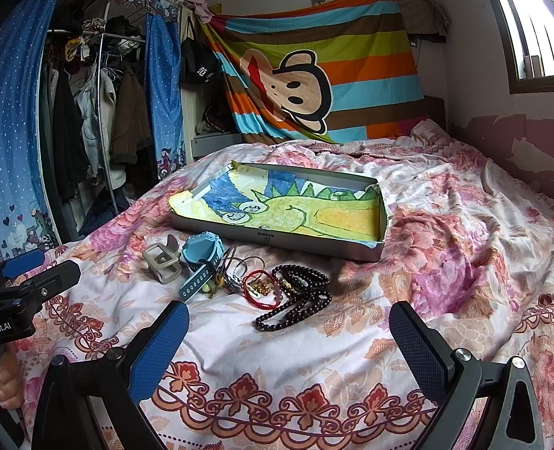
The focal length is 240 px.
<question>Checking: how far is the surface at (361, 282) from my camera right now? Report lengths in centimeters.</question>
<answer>23.5</answer>
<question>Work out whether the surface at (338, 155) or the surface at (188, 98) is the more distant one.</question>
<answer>surface at (188, 98)</answer>
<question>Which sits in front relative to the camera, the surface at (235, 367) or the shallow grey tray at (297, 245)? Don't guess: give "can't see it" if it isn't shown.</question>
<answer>surface at (235, 367)</answer>
